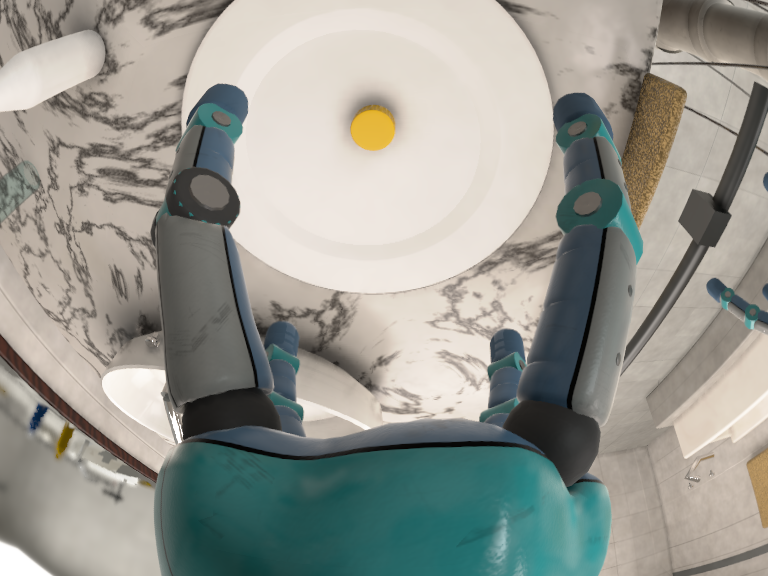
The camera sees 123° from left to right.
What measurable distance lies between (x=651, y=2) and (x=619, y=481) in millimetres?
4886

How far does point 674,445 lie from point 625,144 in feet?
15.48

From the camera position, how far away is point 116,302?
0.60m

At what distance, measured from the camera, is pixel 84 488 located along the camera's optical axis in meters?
0.90

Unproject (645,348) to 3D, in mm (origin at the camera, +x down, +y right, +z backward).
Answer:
(439, 1896, -2077)

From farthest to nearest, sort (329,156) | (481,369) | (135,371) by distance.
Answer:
(135,371) → (481,369) → (329,156)

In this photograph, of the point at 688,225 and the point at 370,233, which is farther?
the point at 370,233

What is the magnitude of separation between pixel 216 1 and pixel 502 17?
29.2 centimetres

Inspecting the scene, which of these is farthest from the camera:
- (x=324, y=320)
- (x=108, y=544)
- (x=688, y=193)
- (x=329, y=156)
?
(x=688, y=193)

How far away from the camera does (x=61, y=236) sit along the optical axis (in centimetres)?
48.3

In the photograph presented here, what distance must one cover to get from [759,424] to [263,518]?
4.16 m

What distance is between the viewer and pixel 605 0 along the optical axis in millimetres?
232

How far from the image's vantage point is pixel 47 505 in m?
0.68

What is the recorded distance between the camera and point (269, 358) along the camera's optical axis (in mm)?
138

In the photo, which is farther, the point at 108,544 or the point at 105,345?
the point at 108,544

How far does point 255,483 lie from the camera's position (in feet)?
0.11

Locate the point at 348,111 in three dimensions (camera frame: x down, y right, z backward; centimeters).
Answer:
(-18.9, -3.8, -34.8)

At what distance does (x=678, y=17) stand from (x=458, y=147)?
1.987ft

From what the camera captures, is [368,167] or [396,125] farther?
[368,167]

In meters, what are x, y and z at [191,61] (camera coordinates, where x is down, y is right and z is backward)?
(-0.255, -0.217, -0.304)

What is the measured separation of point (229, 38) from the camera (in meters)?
0.28

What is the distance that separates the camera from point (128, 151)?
379 millimetres

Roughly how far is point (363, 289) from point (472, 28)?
1.221 feet
